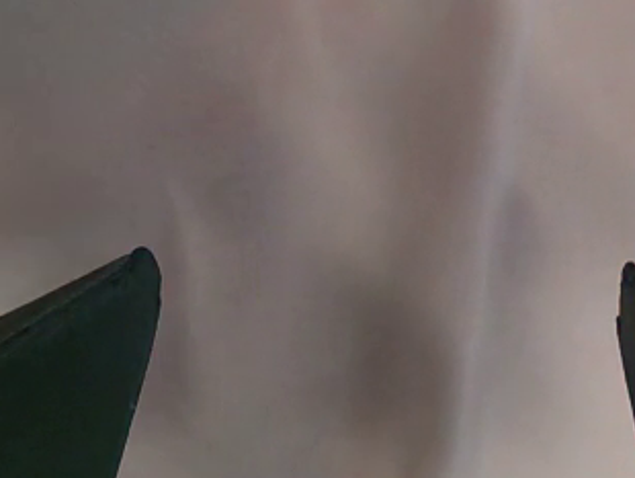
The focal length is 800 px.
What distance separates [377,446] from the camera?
20.9cm

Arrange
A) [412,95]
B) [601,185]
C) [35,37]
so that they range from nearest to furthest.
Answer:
[35,37]
[412,95]
[601,185]

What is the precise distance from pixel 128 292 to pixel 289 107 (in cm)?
5.1

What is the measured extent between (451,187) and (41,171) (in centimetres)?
8.6

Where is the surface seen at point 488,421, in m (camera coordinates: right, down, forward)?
(0.046, 0.049, 0.214)

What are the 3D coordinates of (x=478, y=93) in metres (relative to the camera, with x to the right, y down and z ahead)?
(0.036, -0.032, 0.174)

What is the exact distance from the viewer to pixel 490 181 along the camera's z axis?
7.23 inches

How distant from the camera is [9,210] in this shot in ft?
0.54

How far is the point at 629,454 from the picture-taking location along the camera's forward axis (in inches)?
9.17

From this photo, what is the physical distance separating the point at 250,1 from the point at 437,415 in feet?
0.38

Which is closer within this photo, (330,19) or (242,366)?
(330,19)

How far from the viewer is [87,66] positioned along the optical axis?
15.4cm

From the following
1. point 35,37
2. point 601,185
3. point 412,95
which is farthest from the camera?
point 601,185

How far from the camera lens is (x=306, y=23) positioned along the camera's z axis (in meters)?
0.16

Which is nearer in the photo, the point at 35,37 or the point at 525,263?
the point at 35,37

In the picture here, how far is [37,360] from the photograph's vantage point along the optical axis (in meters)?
0.11

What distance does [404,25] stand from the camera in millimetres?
164

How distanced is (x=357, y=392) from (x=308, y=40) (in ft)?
0.29

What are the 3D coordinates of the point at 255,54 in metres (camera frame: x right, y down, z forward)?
(-0.012, -0.037, 0.160)

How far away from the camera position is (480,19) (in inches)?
6.55

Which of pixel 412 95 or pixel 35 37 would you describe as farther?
pixel 412 95

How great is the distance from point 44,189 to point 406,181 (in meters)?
0.07

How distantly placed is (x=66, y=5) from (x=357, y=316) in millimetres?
92
